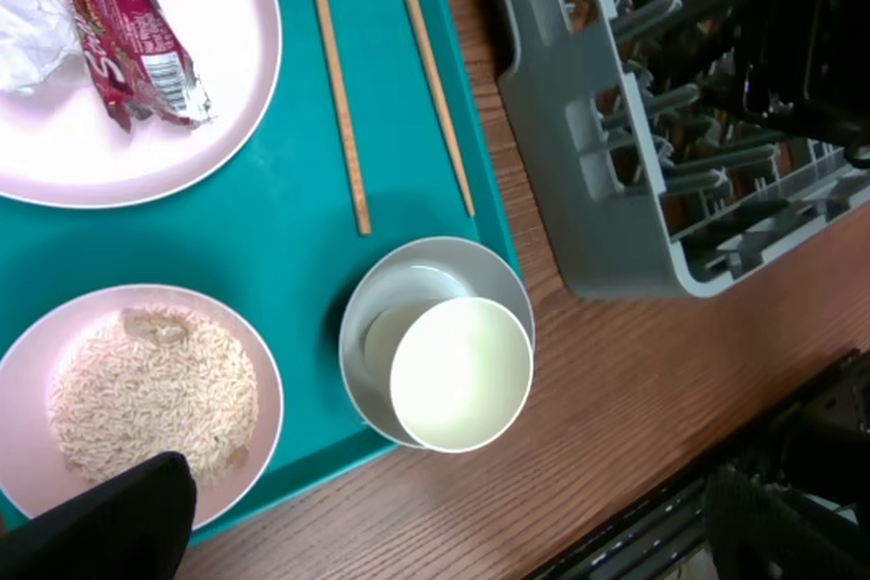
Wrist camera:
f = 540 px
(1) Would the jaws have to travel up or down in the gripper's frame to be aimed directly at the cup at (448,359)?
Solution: down
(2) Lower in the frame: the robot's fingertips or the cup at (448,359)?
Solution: The robot's fingertips
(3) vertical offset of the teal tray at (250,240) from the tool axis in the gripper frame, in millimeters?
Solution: down: 34
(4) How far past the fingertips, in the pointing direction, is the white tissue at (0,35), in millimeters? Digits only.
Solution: 174
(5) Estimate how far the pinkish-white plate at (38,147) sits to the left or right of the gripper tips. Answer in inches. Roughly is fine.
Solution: left: 8
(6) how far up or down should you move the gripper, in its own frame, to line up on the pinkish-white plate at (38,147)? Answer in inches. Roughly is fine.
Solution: up: 1
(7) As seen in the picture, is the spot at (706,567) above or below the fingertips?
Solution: Below
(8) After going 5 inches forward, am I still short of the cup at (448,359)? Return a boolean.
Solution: True
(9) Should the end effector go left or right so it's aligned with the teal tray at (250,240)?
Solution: left
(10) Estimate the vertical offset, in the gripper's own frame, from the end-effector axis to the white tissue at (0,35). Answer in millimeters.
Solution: up: 71
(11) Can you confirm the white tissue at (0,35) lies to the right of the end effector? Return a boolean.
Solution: False
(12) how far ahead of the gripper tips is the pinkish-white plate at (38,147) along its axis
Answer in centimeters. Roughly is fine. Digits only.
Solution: 19
